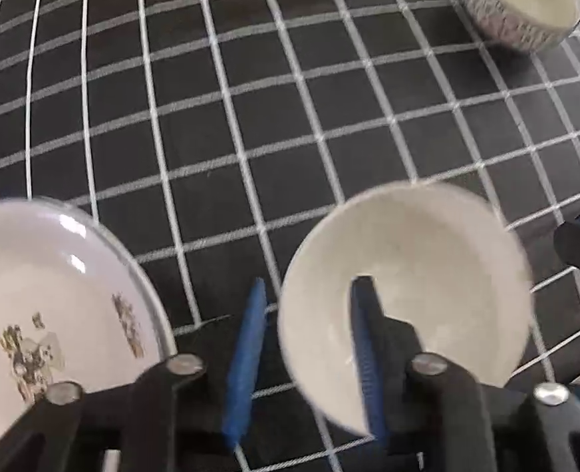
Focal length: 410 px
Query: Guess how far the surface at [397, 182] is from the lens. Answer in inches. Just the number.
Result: 10.6
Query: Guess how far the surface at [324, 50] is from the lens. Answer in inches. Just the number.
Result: 11.3
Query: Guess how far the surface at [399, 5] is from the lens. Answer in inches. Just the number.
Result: 11.7
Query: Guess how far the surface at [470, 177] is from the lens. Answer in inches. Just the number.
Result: 10.7
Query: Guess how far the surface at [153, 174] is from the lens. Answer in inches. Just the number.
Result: 10.4
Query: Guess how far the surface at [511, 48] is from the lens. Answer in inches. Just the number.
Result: 11.5
